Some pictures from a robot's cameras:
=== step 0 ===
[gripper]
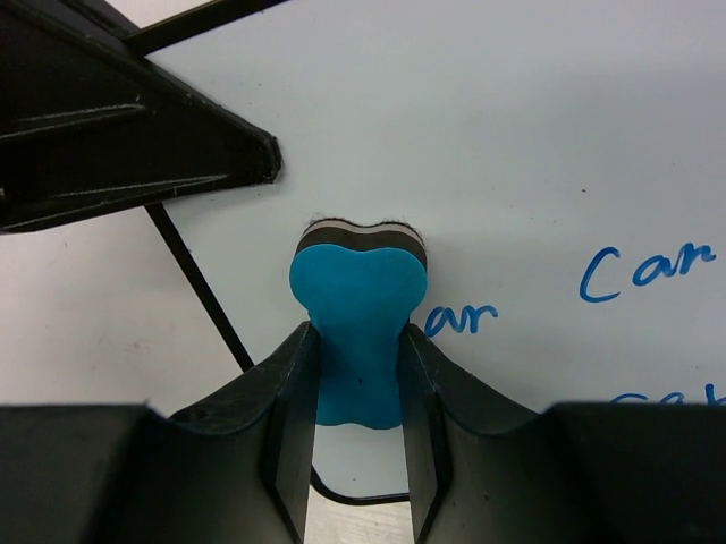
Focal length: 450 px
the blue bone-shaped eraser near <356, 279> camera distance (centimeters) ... 12.7
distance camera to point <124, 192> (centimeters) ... 12.1
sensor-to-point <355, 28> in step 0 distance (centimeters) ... 12.0
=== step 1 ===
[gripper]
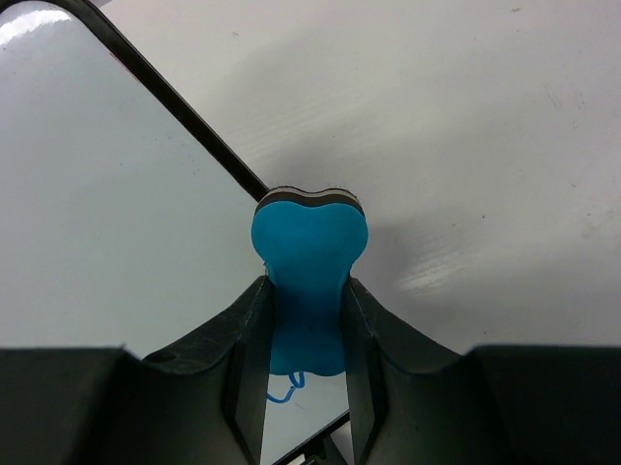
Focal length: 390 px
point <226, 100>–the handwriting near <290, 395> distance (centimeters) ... 19.6
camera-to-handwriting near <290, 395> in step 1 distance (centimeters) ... 18.5
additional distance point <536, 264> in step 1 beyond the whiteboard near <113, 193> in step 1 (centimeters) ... 6.1
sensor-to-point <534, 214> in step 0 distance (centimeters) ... 13.8
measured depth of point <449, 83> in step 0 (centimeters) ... 12.5
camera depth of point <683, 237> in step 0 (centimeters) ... 13.2
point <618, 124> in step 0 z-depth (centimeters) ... 12.2
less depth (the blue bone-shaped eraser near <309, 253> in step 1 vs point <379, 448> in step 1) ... point <379, 448> in step 1
